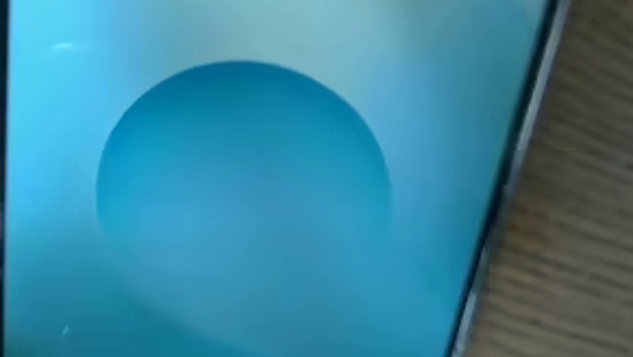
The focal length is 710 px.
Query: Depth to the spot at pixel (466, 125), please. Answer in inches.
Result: 3.7
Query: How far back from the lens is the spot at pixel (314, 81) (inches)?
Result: 3.6
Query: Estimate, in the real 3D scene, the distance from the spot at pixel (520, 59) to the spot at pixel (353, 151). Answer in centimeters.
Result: 2.4
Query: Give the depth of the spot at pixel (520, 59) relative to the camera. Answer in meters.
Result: 0.091
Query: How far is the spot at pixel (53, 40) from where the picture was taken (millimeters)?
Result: 89
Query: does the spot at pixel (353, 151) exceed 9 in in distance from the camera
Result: No.
